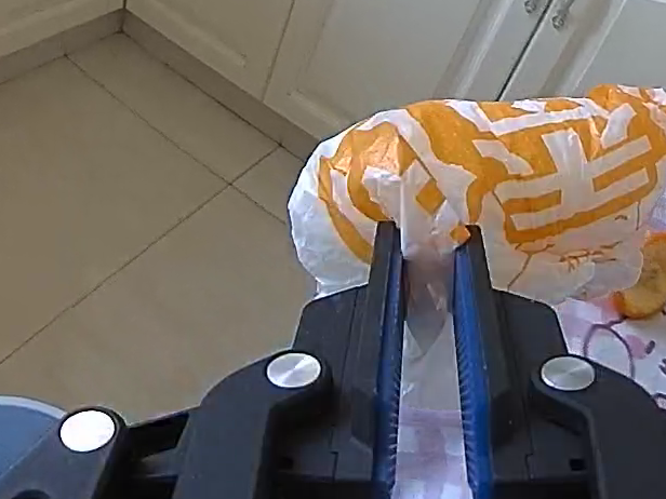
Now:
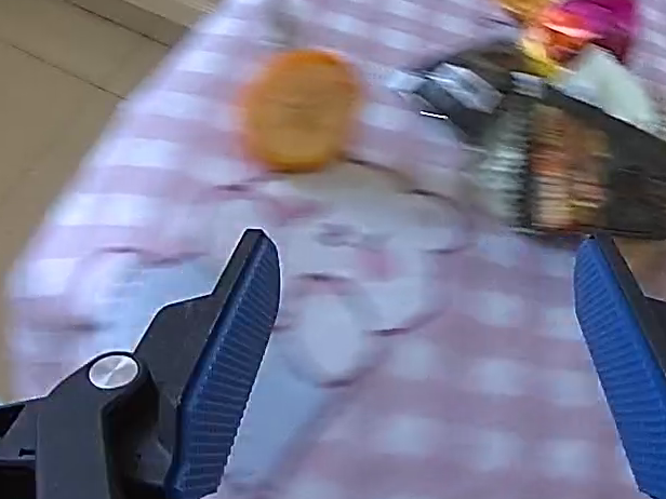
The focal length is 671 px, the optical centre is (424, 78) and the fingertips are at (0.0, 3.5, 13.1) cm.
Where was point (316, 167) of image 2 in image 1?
[647, 317]
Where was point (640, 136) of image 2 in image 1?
out of view
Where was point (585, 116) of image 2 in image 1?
out of view
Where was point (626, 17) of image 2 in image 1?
out of view
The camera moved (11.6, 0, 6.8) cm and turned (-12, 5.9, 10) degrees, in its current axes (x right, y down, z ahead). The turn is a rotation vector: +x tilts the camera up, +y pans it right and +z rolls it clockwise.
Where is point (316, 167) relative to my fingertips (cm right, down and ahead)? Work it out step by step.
In image 1: (647, 317)
Lens distortion: too large to triangulate
Depth ≈ 22.1 cm
Right of the camera = (x − centre x) × depth / focal length = (316 − 424) × 22.1 / 671 = -3.6 cm
Down from the camera = (y − centre y) × depth / focal length = (167 − 78) × 22.1 / 671 = 2.9 cm
From the fingertips = (right, down, depth) − fingertips = (-3.6, 2.9, 22.1) − (0.0, 3.5, 13.1) = (-3.6, -0.6, 9.0) cm
Between the fingers? no
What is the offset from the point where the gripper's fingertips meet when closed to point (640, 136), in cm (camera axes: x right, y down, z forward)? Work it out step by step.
In image 1: out of view, so can't triangulate
Depth ≈ 24.3 cm
Right of the camera ≈ 8.1 cm
Down from the camera ≈ 2.2 cm
From the fingertips = (right, down, depth) − fingertips = (8.1, 2.2, 24.3) − (0.0, 3.5, 13.1) = (8.1, -1.3, 11.2) cm
Between the fingers? no
